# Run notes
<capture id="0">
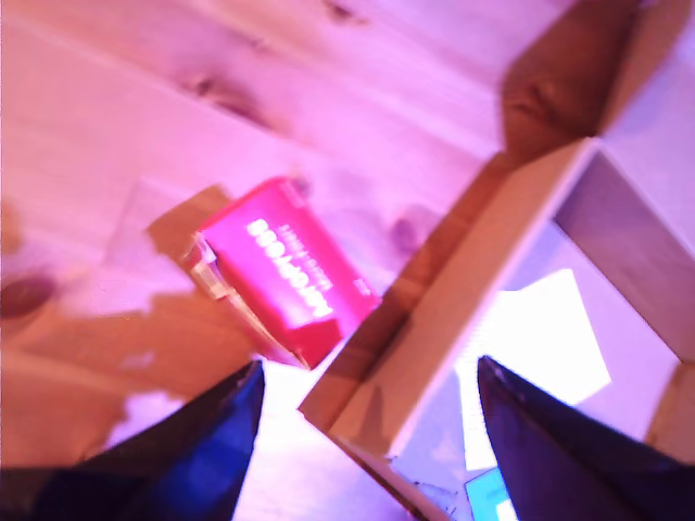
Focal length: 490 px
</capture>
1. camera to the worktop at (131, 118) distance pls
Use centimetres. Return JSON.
{"estimate_cm": 21}
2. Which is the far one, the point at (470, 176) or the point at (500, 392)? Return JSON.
{"estimate": "point at (470, 176)"}
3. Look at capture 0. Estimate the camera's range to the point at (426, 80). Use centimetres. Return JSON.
{"estimate_cm": 27}
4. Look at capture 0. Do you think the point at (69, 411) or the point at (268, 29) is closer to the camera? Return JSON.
{"estimate": "point at (69, 411)"}
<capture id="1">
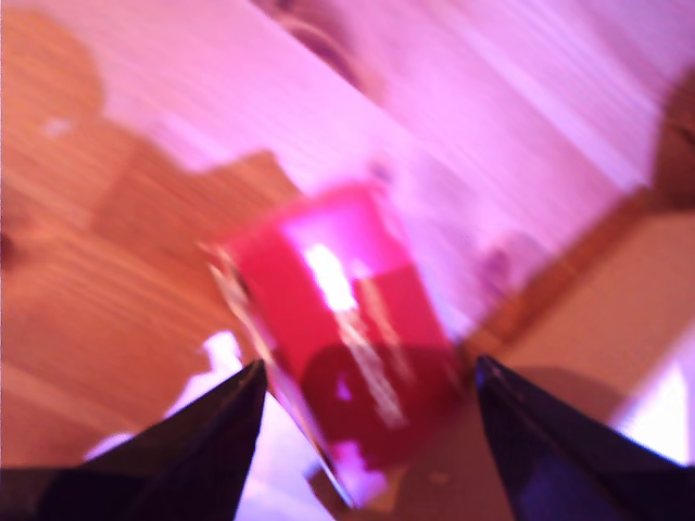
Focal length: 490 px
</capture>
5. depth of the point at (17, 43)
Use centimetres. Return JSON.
{"estimate_cm": 14}
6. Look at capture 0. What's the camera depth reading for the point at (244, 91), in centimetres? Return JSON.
{"estimate_cm": 23}
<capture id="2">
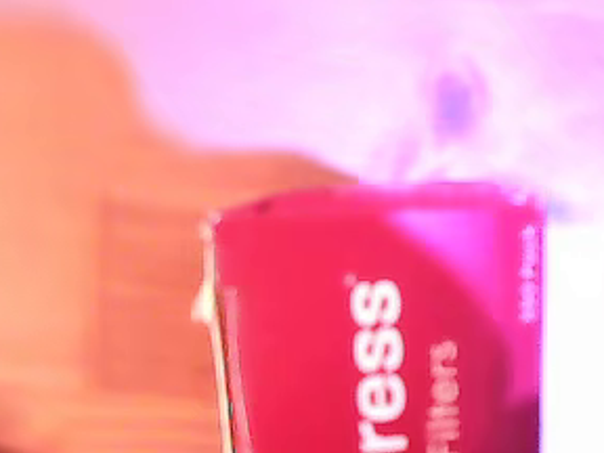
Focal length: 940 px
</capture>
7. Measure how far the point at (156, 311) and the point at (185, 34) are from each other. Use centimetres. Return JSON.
{"estimate_cm": 6}
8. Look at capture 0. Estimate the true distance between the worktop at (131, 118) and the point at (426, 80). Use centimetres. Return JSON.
{"estimate_cm": 15}
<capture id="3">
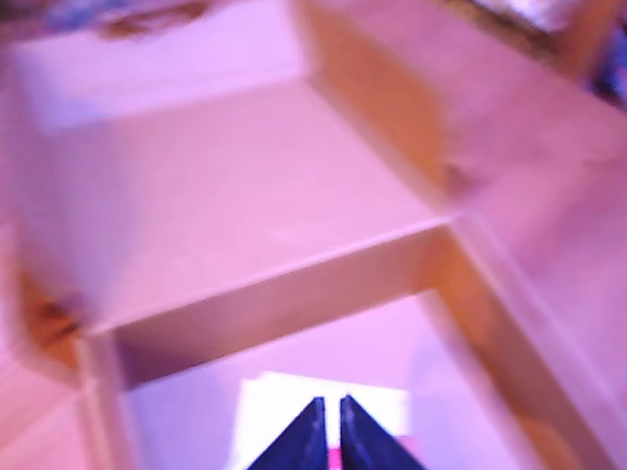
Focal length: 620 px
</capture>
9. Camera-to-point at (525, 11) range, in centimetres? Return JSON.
{"estimate_cm": 61}
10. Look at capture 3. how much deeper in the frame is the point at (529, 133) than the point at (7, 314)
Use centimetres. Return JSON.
{"estimate_cm": 13}
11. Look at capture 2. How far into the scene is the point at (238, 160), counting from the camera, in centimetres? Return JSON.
{"estimate_cm": 20}
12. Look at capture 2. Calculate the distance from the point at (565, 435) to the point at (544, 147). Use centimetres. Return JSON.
{"estimate_cm": 6}
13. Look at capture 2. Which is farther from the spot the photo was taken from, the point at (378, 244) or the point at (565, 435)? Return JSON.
{"estimate": "point at (565, 435)"}
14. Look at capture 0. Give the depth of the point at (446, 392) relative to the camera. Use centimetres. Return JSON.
{"estimate_cm": 25}
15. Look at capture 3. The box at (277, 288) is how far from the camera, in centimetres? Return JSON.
{"estimate_cm": 30}
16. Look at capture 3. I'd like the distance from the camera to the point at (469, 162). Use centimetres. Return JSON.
{"estimate_cm": 44}
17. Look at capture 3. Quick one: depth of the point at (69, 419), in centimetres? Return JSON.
{"estimate_cm": 30}
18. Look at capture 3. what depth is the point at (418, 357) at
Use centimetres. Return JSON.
{"estimate_cm": 33}
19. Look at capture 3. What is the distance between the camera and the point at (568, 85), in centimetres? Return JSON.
{"estimate_cm": 51}
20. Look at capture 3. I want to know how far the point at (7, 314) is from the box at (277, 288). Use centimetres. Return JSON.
{"estimate_cm": 15}
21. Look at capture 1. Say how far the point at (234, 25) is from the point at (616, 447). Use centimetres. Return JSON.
{"estimate_cm": 15}
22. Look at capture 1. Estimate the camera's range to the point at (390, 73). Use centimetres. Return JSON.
{"estimate_cm": 18}
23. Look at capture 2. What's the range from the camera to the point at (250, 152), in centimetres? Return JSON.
{"estimate_cm": 20}
